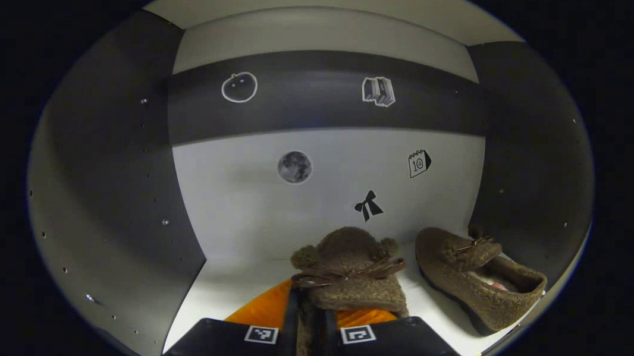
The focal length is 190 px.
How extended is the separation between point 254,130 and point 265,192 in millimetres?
86

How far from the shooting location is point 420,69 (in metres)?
0.20

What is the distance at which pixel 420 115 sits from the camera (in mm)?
218

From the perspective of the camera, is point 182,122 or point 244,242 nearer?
point 182,122

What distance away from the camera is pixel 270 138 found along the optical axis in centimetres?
21.0

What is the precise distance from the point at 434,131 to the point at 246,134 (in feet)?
0.82

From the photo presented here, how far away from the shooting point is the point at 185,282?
0.17 metres

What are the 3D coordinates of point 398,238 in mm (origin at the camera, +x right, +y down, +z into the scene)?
(134, 108, 275)

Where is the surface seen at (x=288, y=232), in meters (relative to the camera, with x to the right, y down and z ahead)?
(-0.039, 0.085, 0.248)

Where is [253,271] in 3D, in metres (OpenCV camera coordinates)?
(-0.092, 0.152, 0.233)

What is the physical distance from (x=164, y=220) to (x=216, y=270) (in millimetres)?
122

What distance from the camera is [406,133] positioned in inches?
8.82

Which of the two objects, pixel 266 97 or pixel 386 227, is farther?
pixel 386 227

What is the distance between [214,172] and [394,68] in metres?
0.28

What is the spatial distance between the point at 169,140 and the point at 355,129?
9.30 inches

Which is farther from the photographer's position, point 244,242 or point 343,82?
point 244,242

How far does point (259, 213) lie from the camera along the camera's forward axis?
9.26 inches

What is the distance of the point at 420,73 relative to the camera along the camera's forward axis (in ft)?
0.66

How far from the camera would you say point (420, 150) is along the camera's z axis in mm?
232

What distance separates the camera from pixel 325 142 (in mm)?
218

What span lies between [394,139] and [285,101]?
0.14 meters
